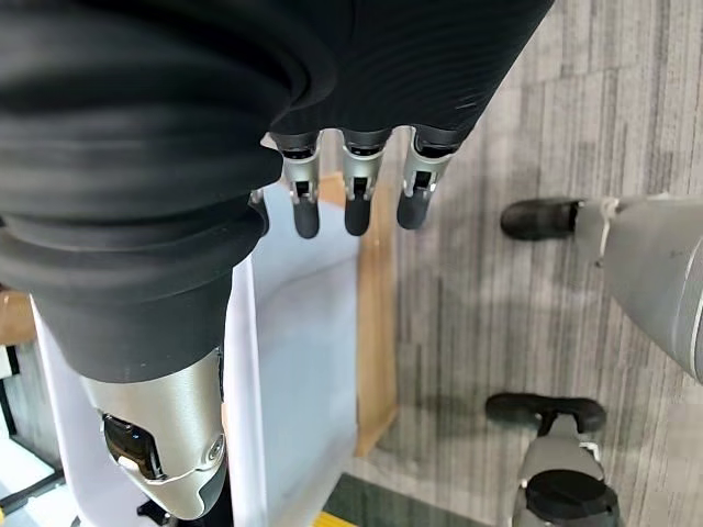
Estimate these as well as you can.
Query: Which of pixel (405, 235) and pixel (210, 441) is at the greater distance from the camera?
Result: Pixel (405, 235) is more distant.
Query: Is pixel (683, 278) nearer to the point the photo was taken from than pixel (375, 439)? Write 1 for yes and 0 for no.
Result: 1
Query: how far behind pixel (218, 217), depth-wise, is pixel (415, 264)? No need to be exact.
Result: by 0.61m
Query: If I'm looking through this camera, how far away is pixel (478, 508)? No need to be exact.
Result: Around 0.68m.
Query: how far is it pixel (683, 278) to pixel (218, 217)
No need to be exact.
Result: Just about 0.24m.
